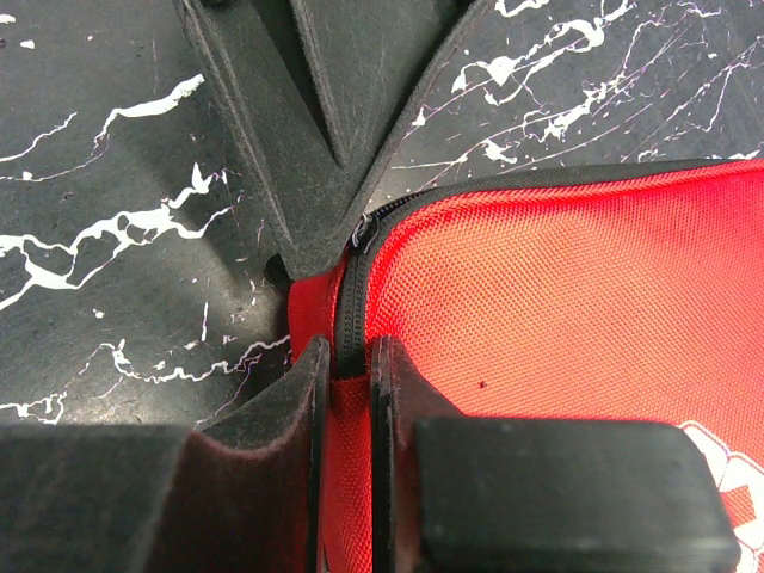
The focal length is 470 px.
Is 3.9 cm more than the distance from the fingertips to the red fabric located at (x=605, y=301)?
1: No 2: Yes
1

